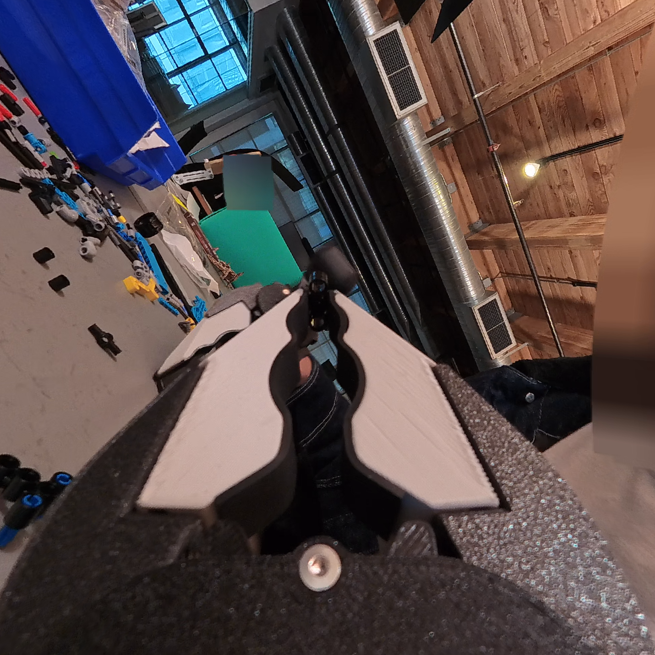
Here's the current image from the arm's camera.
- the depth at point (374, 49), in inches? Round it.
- about 126 in
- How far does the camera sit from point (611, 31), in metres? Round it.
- about 2.01 m
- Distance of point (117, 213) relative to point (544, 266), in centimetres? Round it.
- about 433 cm
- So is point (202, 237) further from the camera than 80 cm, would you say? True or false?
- true
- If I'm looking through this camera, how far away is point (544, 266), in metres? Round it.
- about 3.91 m
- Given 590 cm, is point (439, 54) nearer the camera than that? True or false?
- true
